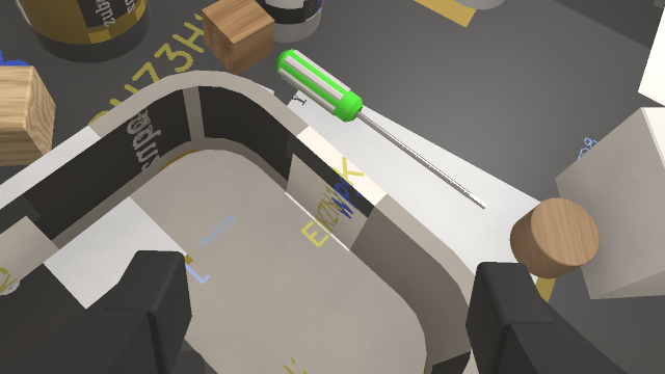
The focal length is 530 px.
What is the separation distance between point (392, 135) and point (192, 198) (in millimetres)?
107

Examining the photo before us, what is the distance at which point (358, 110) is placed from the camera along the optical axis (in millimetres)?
280

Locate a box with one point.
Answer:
(623, 206)

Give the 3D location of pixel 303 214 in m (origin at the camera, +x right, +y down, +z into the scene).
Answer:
(-0.014, 0.013, 0.257)

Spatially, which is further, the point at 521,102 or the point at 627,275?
the point at 521,102

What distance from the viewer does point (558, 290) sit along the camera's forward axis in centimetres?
26.4

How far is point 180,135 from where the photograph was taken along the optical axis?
0.24 metres

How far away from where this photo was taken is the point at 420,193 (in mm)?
276

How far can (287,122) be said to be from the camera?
21.5 cm

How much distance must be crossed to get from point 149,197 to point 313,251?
0.08 meters

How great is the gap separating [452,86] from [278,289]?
158mm

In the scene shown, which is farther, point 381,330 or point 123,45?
point 123,45

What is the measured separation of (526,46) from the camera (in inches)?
13.08

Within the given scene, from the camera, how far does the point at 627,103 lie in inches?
12.78

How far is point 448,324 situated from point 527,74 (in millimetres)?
181

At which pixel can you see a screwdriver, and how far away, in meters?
(344, 104), 0.274 meters

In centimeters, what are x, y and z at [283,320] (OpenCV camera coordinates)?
(-2.2, 5.9, 23.4)

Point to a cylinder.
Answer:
(555, 238)

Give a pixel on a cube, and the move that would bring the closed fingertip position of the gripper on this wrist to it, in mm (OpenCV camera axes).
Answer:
(24,115), offset (-131, -54, 105)

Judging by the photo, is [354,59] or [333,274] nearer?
[333,274]

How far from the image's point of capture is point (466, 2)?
1.104ft
